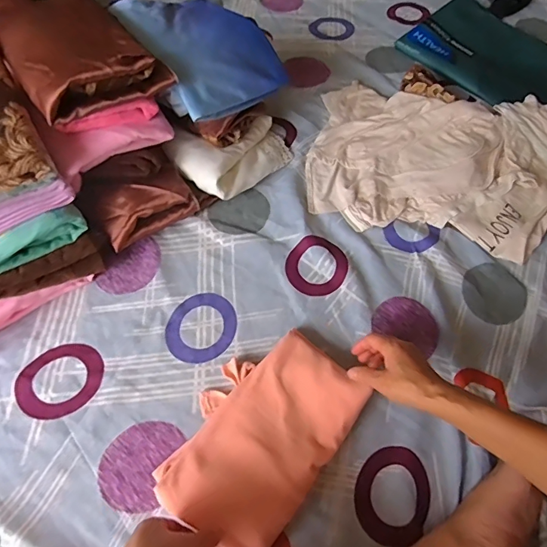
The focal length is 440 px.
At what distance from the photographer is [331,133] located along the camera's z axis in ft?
2.44

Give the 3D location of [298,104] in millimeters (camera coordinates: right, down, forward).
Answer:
(47, -304, 774)

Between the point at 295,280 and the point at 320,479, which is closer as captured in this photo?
the point at 320,479

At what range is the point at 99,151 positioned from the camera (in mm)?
557

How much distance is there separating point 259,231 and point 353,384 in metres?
0.27

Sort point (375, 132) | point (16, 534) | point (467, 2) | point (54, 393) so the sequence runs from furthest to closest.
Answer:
point (467, 2)
point (375, 132)
point (54, 393)
point (16, 534)

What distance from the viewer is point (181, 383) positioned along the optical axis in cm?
56.0

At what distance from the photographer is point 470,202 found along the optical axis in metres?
0.65

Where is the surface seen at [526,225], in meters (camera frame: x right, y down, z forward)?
(0.379, -0.072, 0.619)

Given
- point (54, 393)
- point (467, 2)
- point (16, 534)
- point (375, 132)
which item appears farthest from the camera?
point (467, 2)

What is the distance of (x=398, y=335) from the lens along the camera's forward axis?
581mm

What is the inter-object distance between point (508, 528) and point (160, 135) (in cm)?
59.6

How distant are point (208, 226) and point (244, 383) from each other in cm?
24.5

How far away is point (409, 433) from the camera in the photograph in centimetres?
52.0

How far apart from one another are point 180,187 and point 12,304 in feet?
0.81

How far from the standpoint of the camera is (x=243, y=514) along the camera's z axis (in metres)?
0.46

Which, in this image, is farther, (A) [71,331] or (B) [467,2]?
(B) [467,2]

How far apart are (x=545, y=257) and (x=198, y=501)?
56.4 cm

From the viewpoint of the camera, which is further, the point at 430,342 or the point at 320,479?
the point at 430,342

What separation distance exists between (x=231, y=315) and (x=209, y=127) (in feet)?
0.87

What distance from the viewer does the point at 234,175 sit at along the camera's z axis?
2.165 feet

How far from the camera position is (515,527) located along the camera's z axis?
0.44 meters

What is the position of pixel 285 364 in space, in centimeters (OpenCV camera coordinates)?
(1.7, 10.8, 53.6)
